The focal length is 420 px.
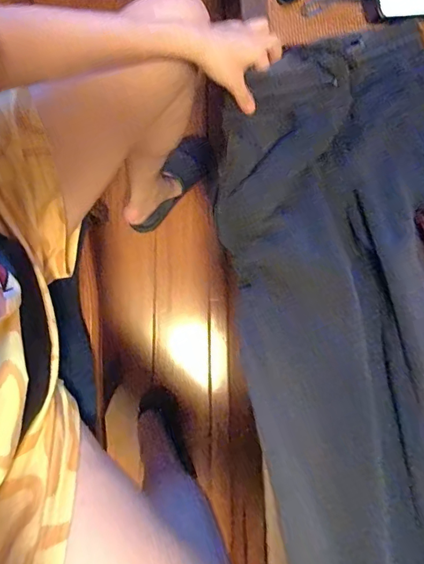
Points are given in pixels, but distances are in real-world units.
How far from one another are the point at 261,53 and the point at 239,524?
76.3 centimetres

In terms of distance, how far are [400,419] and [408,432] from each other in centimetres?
1.5

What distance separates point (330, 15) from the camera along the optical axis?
22.53 inches

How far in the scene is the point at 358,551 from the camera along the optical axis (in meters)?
0.658

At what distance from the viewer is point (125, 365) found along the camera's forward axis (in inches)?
39.67

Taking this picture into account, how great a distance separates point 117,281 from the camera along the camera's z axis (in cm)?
100.3

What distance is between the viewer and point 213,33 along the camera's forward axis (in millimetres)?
413

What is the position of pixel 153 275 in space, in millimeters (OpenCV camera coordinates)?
(-145, -38, 1011)

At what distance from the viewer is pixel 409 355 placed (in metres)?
0.627

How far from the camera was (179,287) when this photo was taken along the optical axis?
1.017m

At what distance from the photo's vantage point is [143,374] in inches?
39.96

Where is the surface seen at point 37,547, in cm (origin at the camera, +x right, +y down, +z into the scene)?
(-16.1, 21.9, 44.2)

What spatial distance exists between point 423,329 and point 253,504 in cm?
44.5

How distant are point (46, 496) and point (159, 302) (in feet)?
1.929

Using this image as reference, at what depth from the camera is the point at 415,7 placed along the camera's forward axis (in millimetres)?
537

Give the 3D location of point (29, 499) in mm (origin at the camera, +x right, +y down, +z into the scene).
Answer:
(-173, 184, 444)
